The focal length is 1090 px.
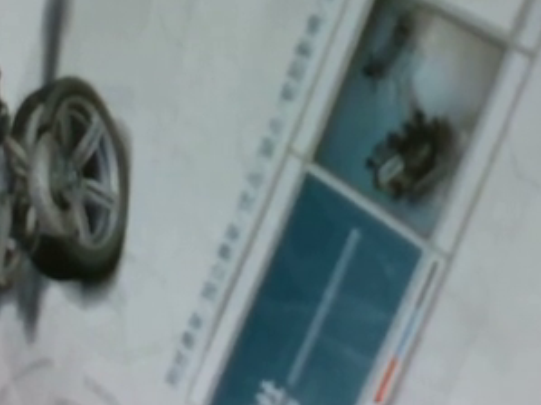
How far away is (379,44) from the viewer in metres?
0.134

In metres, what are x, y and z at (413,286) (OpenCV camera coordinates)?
(0.017, 0.010, 0.132)

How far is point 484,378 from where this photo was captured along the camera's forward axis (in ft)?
0.418

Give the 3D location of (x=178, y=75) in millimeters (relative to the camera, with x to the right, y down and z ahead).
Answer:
(-13, -18, 153)

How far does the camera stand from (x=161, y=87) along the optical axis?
0.155 m

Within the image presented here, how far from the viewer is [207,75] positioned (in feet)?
0.492

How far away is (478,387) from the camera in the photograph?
0.419ft

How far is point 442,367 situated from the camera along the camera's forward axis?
131 millimetres

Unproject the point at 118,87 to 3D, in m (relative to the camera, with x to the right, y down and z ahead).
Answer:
(-0.022, -0.017, 0.160)

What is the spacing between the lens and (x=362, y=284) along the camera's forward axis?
13.5 cm

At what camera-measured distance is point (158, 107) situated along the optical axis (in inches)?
6.12

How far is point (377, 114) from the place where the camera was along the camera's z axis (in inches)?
5.27
